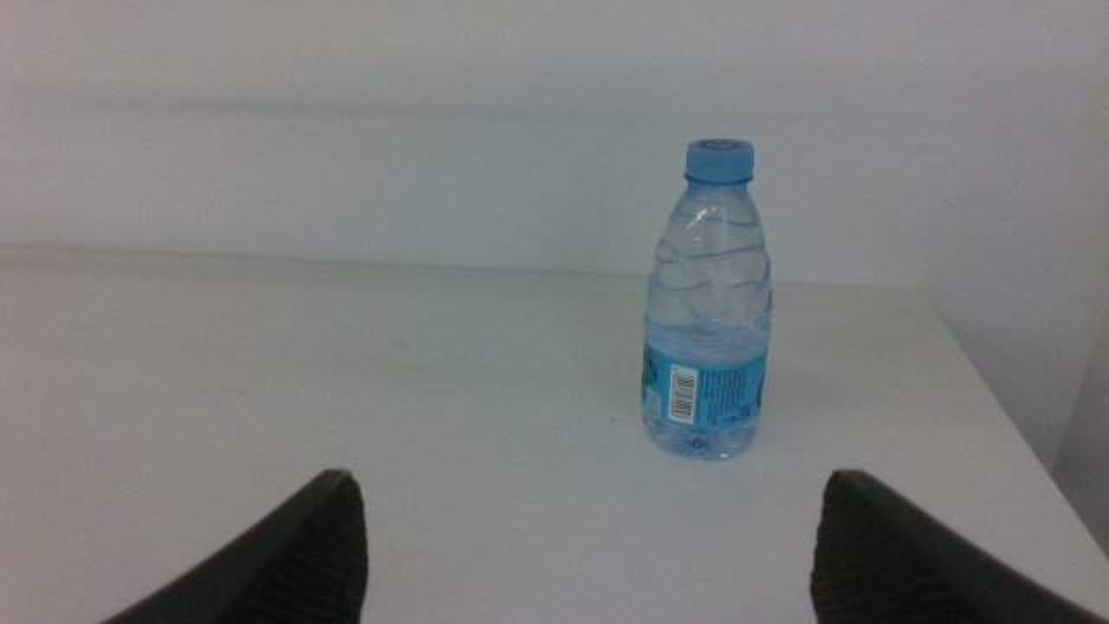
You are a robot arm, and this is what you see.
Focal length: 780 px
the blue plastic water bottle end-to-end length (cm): 16.3
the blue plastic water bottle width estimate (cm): 6.1
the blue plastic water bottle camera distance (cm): 38.2
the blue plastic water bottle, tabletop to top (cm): 16.1
